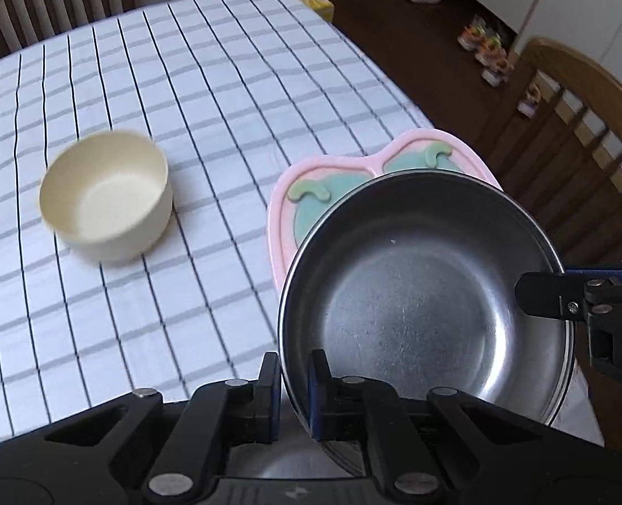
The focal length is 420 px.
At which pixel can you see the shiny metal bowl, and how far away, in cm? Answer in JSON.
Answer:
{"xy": [423, 302], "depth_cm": 18.1}

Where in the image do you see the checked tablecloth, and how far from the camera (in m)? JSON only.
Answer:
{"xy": [199, 73], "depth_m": 0.435}

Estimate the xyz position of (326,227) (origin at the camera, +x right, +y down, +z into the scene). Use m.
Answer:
(0.006, -0.009, 0.155)

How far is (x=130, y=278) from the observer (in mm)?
316

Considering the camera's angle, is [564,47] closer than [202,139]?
No

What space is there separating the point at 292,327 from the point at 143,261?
0.217 meters

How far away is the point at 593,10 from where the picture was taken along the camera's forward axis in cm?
120.8

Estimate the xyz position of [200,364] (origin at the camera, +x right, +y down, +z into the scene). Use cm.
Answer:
(-8.1, 8.2, 29.2)

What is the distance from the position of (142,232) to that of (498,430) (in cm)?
27.6

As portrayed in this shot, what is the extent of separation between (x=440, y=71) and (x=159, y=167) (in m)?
1.650

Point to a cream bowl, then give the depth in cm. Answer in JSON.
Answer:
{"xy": [106, 196], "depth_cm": 34.7}

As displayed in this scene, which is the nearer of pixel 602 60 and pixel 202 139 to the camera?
pixel 202 139

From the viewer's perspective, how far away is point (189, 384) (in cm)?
28.3

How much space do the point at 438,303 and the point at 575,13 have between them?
185.6 cm

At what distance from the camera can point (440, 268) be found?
182mm

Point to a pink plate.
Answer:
(286,218)

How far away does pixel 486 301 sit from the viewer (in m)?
0.180

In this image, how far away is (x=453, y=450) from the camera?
0.073m

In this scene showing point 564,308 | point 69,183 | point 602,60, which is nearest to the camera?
point 564,308

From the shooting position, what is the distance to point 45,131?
0.378 meters

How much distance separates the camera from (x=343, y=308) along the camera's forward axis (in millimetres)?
176
